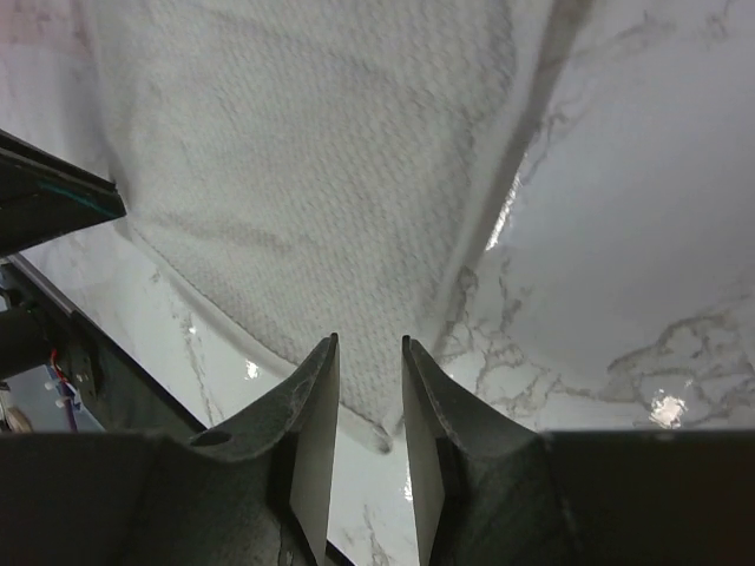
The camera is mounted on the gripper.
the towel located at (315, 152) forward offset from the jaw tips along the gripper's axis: 77 mm.
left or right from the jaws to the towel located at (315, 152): Left.
